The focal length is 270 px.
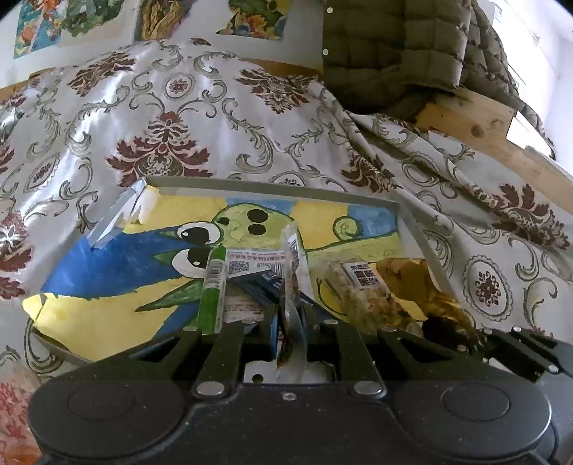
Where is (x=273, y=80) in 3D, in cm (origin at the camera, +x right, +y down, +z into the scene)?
(-3.5, -35.2, 48.9)

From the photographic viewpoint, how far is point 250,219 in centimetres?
30.9

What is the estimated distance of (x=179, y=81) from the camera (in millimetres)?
405

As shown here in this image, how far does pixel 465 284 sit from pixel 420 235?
0.08 metres

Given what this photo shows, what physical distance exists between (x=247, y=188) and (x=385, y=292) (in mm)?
207

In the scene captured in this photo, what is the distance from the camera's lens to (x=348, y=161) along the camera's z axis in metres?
0.48

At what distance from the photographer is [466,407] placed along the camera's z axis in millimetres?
44

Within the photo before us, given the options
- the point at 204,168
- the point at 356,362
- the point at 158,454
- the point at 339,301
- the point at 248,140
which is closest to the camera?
the point at 158,454

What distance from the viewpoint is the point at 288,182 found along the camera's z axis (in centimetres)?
38.3

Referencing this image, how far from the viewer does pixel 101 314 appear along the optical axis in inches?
7.07

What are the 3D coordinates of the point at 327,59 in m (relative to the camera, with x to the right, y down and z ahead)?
(0.104, -0.521, 0.607)

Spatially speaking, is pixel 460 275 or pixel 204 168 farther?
pixel 204 168

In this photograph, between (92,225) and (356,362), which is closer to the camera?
(356,362)

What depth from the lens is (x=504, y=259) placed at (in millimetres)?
252

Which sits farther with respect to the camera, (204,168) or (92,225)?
(204,168)

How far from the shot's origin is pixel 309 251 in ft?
0.93

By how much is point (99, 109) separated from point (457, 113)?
0.68 metres

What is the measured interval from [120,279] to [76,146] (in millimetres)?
243

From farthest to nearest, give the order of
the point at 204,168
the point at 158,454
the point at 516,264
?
1. the point at 204,168
2. the point at 516,264
3. the point at 158,454

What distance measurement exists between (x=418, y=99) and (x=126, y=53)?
2.195ft

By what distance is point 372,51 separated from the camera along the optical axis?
1.688ft

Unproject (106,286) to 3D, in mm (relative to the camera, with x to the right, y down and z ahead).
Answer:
(-168, 37, 203)

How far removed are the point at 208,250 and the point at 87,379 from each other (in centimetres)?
21.8
